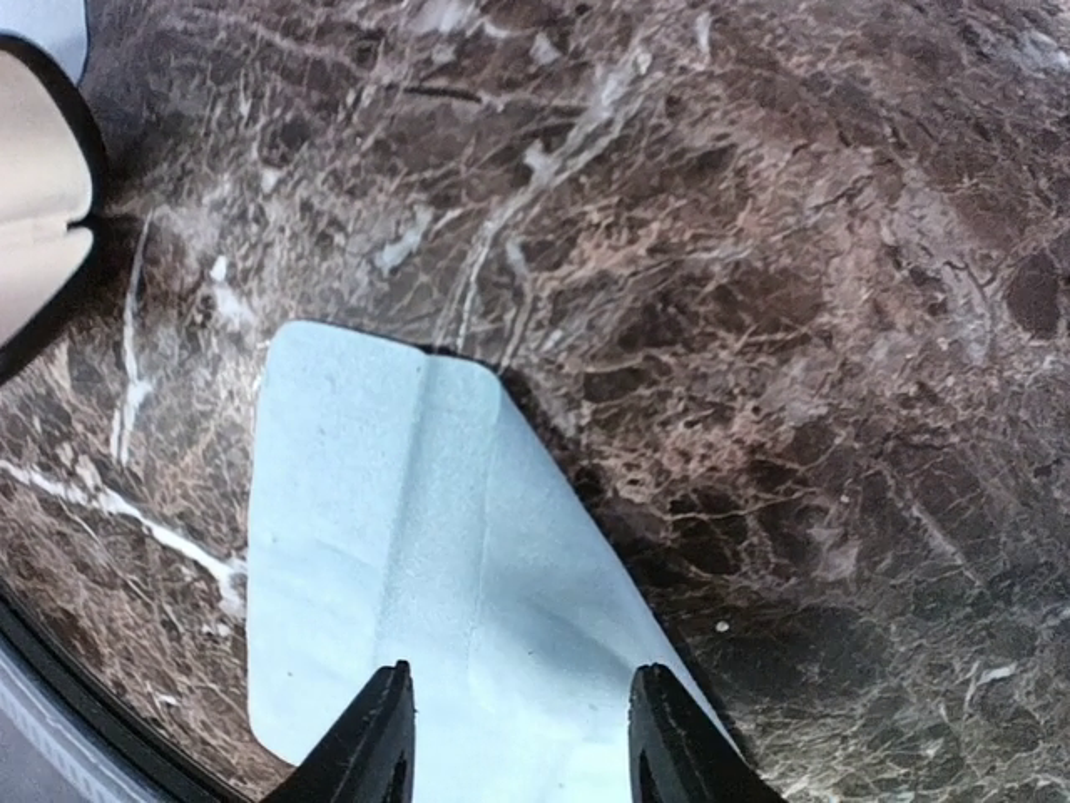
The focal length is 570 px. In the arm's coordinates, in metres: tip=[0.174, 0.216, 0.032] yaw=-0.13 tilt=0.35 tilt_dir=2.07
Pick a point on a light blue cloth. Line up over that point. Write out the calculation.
Light blue cloth: at (422, 534)
Where the gripper would land: (545, 628)
Gap right in the picture ≈ -0.027 m
Gap up in the picture ≈ 0.020 m
Picture right, in the arm's axes = (cos(yaw), sin(yaw)) = (cos(-0.13), sin(-0.13)) = (0.992, -0.130)
Picture up, in the arm's axes = (-sin(yaw), cos(yaw)) = (0.130, 0.992)
Move = gap right × picture right + gap up × picture up = -0.027 × (0.992, -0.130) + 0.020 × (0.130, 0.992) = (-0.024, 0.023) m
New position = tip + move = (0.174, 0.216) + (-0.024, 0.023) = (0.150, 0.239) m
Length of the move = √((-0.024)² + 0.023²) = 0.033 m
Lined up already (within 0.02 m)? 0.033 ≥ 0.02, so no
